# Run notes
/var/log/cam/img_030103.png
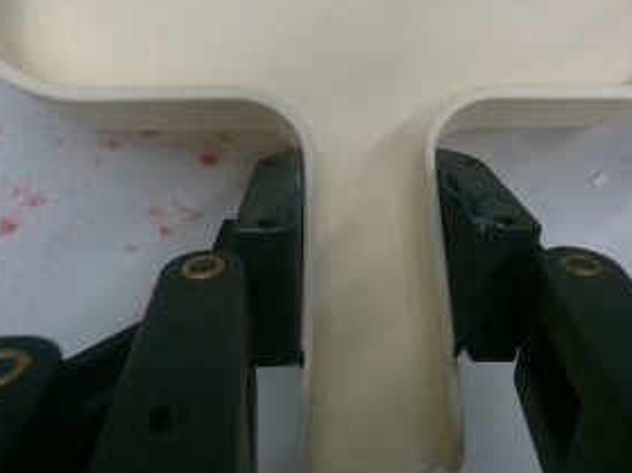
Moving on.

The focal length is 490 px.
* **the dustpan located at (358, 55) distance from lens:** 4.5 inches.
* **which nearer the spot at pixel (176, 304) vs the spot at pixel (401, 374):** The spot at pixel (176, 304).
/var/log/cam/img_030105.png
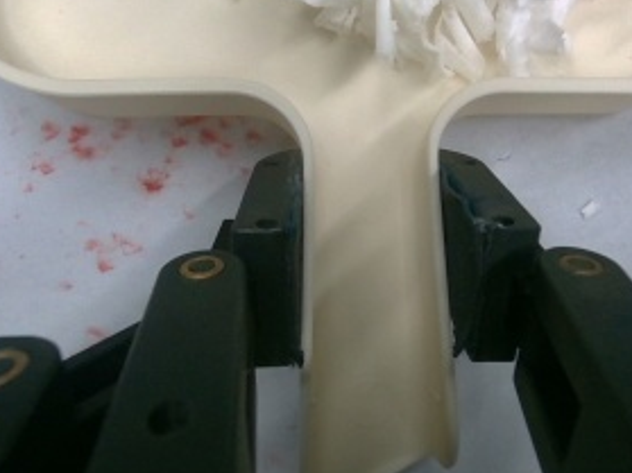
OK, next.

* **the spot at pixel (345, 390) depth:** 3.7 inches.
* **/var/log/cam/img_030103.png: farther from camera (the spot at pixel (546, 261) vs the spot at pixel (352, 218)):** The spot at pixel (352, 218).
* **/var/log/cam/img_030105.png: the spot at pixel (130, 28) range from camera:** 4.1 inches.
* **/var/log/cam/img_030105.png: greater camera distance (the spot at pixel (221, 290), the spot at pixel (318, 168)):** The spot at pixel (318, 168).
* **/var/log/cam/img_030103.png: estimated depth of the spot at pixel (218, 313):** 2.5 inches.
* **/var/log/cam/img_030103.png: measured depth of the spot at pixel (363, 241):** 4.1 inches.
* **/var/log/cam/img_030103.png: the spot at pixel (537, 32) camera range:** 4.5 inches.
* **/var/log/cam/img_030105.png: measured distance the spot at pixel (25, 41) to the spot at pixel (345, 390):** 3.8 inches.
